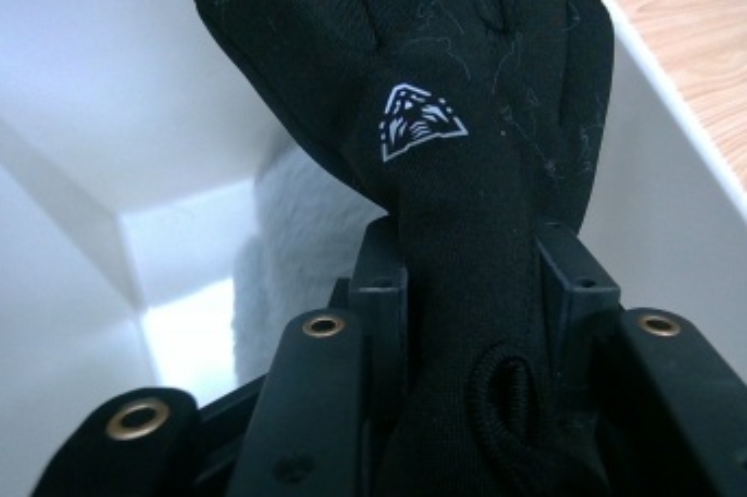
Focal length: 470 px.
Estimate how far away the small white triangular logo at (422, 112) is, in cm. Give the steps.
Real size ≈ 1.5 cm
Edges: (379, 127), (447, 105)
Apparent size = √((447 - 379)² + (127 - 105)²) = 71 px
Depth = focal length · real size / apparent size = 470 · 1.5 / 71 = 9.9 cm
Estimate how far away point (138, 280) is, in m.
0.244
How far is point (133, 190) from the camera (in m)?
0.244
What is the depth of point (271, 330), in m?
0.244
